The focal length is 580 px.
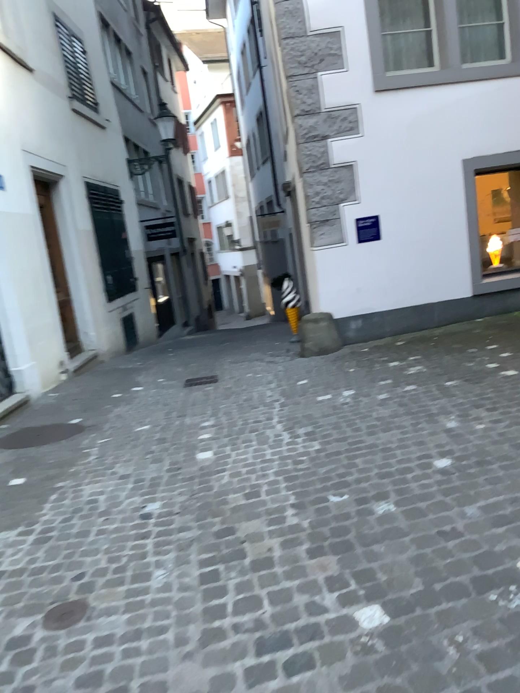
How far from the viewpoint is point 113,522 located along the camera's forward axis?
114 inches

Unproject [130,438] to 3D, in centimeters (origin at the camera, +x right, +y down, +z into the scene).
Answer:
(-98, 76, 437)

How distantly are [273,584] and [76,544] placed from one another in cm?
109

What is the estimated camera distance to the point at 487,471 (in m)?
2.68

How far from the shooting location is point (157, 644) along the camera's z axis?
1917 millimetres

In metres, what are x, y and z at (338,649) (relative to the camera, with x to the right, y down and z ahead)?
(0.24, 0.94, 1.74)

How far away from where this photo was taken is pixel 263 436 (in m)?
3.93

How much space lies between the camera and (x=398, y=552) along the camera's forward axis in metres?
2.19

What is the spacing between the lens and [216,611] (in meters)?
2.05

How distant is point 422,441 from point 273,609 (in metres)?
1.57

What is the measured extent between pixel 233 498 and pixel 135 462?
1056mm

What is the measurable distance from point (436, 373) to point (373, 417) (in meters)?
1.04

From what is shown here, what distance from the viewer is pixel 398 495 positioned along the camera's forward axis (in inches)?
104

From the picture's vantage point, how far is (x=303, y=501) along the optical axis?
280 centimetres

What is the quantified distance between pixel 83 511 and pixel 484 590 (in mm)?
2067

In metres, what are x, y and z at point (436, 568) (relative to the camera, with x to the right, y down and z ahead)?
(0.63, 0.81, 2.04)

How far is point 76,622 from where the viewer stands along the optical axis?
6.89ft
